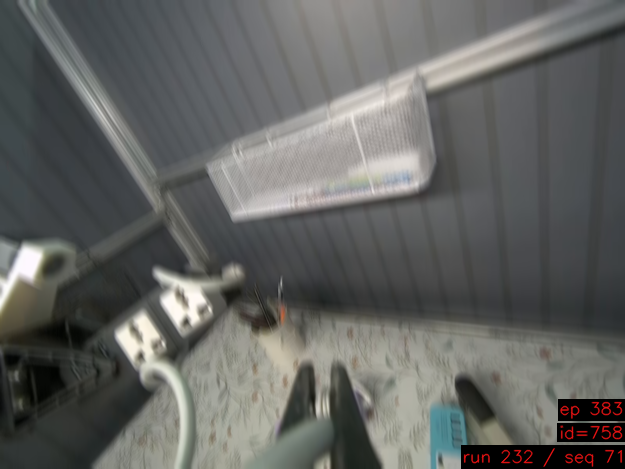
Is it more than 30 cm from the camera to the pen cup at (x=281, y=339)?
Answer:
yes
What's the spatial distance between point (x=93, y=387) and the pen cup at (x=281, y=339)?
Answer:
That's roughly 39.9 cm.
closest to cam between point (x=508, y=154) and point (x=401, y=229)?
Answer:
It's point (x=508, y=154).
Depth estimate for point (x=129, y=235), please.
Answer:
Looks like 78.1 cm.
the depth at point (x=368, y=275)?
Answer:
It's about 62.7 cm away.
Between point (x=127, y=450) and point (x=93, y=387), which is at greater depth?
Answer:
It would be point (x=127, y=450).
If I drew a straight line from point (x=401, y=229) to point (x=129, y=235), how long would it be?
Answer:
Approximately 74.7 cm.
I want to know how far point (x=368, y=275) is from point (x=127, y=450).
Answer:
Around 66.9 cm.
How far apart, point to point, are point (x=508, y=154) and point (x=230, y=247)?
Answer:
They're about 74.9 cm apart.
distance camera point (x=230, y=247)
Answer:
I'd estimate 85.7 cm.
